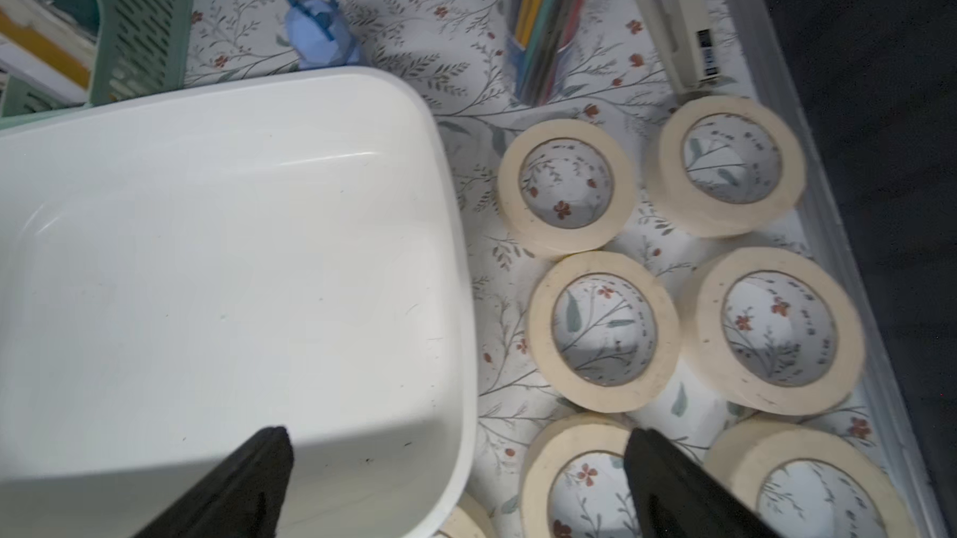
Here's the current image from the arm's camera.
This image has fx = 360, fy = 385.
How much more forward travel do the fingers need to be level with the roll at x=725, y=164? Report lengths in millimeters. 280
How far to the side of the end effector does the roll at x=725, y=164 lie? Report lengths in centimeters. right 24.9
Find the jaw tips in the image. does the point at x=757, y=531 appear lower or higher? lower
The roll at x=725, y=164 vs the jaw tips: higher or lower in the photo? higher
